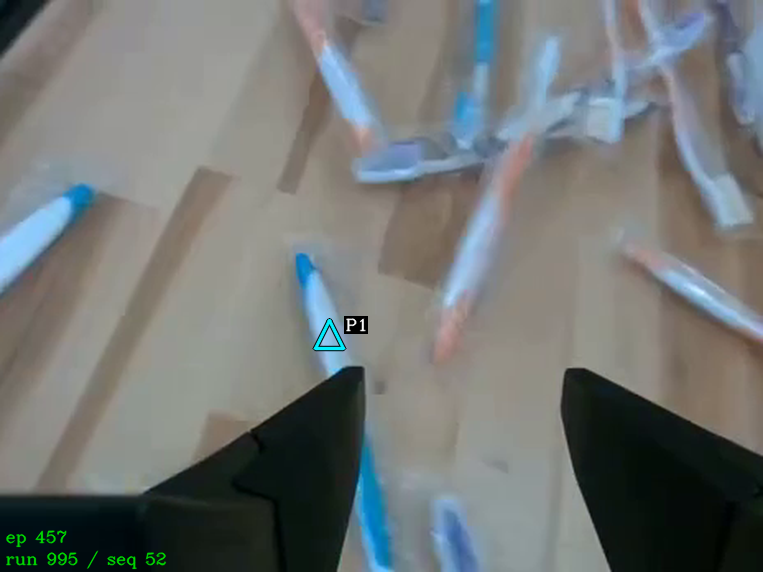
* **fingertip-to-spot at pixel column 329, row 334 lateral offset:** Left 43 millimetres.
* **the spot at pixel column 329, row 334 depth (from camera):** 203 millimetres.
